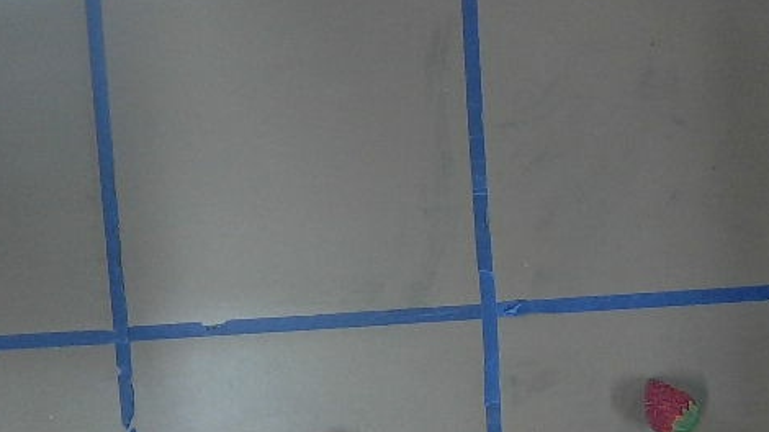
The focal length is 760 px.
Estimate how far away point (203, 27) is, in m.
0.487
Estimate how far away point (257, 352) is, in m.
0.503
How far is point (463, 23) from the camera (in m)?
0.484
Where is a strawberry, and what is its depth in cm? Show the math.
Pixel: (673, 411)
Opposite edges: (643, 398), (696, 424)
Apparent size = √((696 - 643)² + (424 - 398)²) = 59 px
Actual size ≈ 3.5 cm
Depth = focal length × actual size / apparent size = 760 × 3.5 / 59 = 45.1 cm
